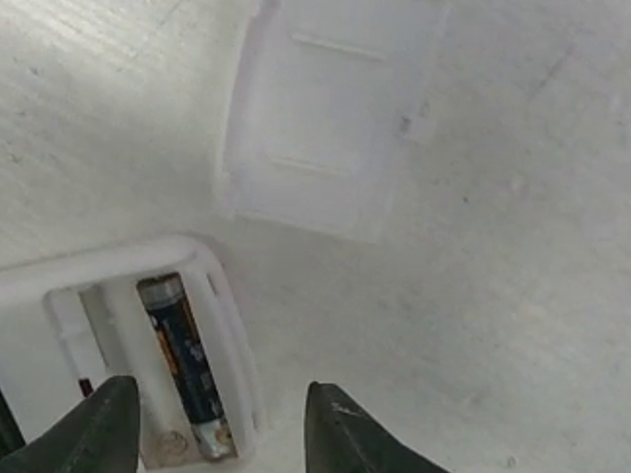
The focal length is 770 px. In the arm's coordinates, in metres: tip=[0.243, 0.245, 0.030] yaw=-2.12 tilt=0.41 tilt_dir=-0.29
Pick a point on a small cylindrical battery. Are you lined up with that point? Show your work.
Small cylindrical battery: pixel (162, 294)
Where the gripper would land: (227, 357)
Gap right in the image ~ -0.013 m
Gap up in the image ~ 0.014 m
Image right, in the arm's axes = (cos(yaw), sin(yaw)) = (cos(-2.12), sin(-2.12)) = (-0.522, -0.853)
Image up, in the arm's axes = (-sin(yaw), cos(yaw)) = (0.853, -0.522)
Move = gap right * image right + gap up * image up = -0.013 * (-0.522, -0.853) + 0.014 * (0.853, -0.522) = (0.019, 0.004) m
Target = tip + move = (0.243, 0.245) + (0.019, 0.004) = (0.262, 0.249) m
Length of the move = sqrt(0.019**2 + 0.004**2) = 0.019 m
Lined up (within 0.02 m)? 0.019 < 0.02, so yes
